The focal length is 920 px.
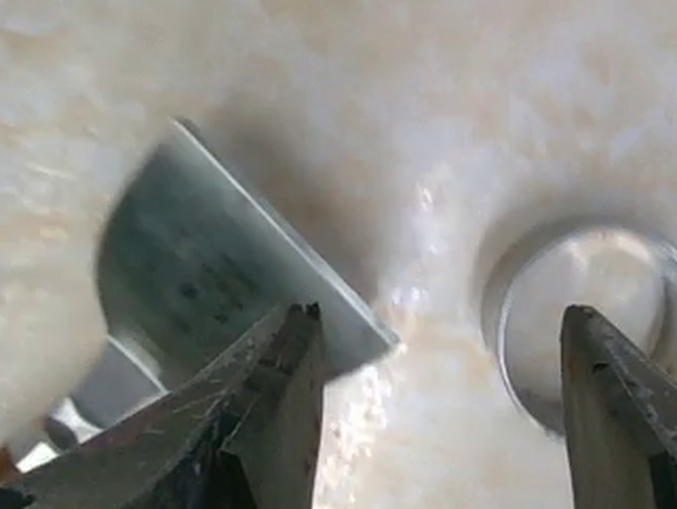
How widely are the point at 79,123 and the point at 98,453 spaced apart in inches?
8.45

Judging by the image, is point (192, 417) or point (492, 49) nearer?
point (192, 417)

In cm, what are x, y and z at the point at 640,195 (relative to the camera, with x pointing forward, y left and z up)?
(29.9, -10.2, 2.0)

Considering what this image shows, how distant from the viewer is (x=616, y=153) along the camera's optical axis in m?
0.296

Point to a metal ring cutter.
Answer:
[500,313]

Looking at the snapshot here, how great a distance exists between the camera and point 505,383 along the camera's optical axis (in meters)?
0.302

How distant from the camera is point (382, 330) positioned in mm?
276

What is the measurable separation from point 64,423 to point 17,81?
10.8 centimetres

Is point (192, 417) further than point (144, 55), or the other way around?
point (144, 55)

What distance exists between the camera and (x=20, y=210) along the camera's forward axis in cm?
29.6

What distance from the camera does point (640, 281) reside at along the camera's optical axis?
30.2 centimetres

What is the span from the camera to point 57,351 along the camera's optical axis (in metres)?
0.305

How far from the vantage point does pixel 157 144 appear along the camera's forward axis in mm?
293

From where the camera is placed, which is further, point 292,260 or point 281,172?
point 281,172

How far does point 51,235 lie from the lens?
298 mm

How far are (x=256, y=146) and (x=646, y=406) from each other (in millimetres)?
210

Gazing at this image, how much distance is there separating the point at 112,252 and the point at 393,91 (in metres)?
0.100

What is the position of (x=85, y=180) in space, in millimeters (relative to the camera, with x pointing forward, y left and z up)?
(295, 77, 23)
